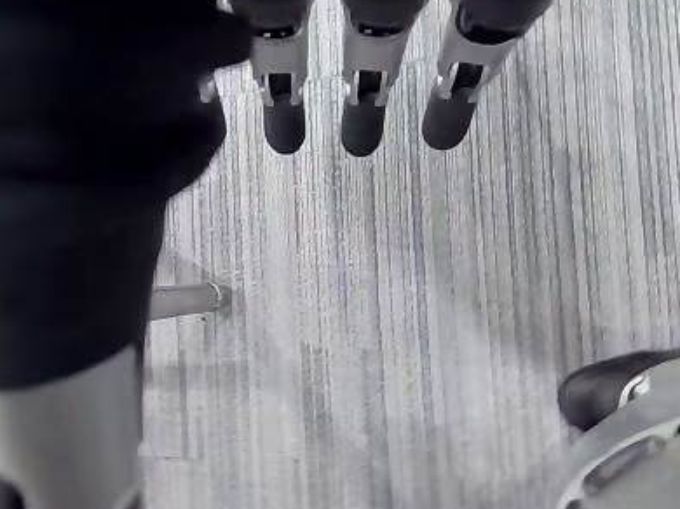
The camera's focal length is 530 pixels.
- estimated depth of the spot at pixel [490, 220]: 59.1 centimeters
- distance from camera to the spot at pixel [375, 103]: 19.0 centimeters
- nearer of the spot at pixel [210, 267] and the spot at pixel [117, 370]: the spot at pixel [117, 370]
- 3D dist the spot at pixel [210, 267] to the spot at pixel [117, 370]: 60.9 centimeters
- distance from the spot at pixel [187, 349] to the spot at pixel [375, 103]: 55.9 centimeters
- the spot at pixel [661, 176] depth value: 55.6 centimeters
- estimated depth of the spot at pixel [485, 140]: 59.0 centimeters
